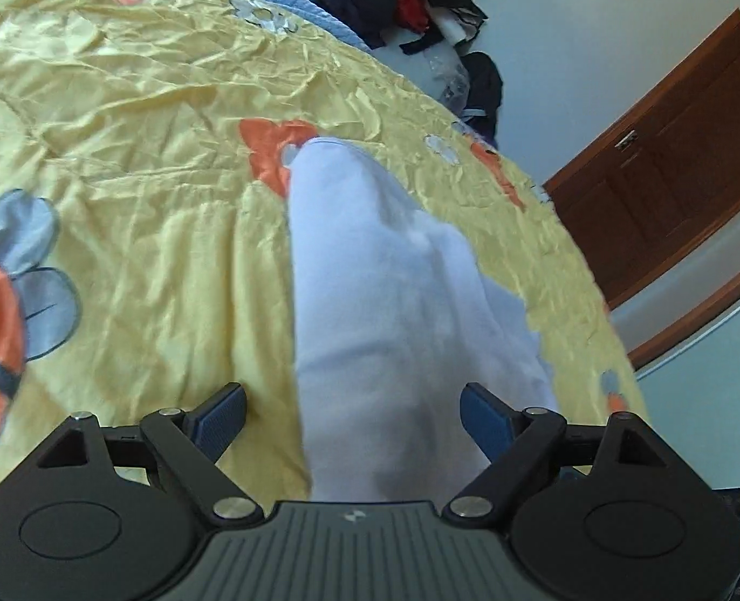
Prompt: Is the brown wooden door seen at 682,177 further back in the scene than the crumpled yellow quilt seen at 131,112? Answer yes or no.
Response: Yes.

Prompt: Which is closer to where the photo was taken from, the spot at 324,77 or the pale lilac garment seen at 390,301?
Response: pale lilac garment seen at 390,301

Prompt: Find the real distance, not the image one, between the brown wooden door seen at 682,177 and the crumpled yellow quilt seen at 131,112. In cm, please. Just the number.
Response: 241.2

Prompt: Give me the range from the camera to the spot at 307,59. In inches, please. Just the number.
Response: 15.6

